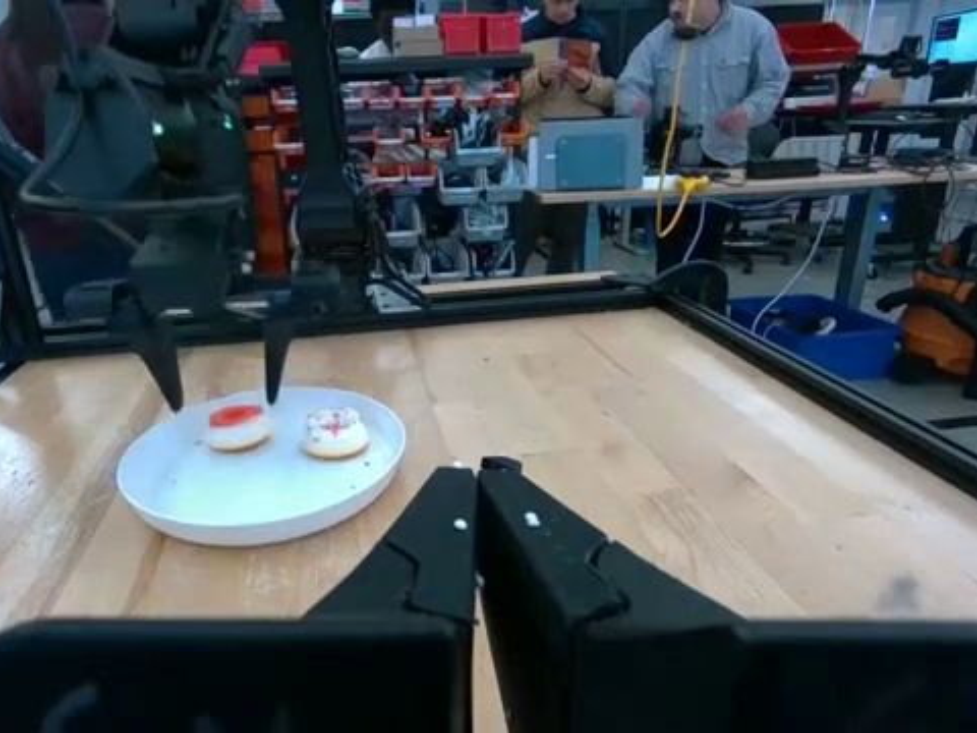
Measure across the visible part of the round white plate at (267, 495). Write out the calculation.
Actual size ≈ 18.6 cm
Edge pixels: (120, 486), (404, 448)
Size in the image = √((404 − 120)² + (486 − 448)²) = 287 px
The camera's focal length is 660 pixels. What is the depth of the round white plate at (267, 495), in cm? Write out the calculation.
Distance = focal length × actual size ÷ size in the image = 660 × 18.6 ÷ 287 = 42.8 cm
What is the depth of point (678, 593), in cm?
6.3
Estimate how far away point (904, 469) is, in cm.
42.6
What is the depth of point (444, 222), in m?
2.383
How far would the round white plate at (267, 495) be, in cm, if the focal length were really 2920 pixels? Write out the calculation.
Distance = focal length × actual size ÷ size in the image = 2920 × 18.6 ÷ 287 = 189.2 cm
